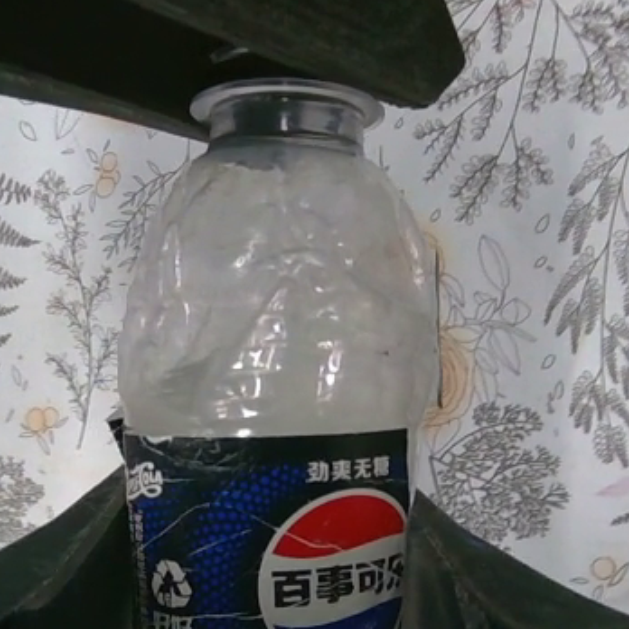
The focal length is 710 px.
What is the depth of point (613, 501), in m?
0.235
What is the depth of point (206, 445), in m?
0.097
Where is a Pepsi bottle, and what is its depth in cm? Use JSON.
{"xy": [277, 346], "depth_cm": 9.7}
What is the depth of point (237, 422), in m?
0.096
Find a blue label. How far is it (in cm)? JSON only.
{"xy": [266, 539], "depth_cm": 9.5}
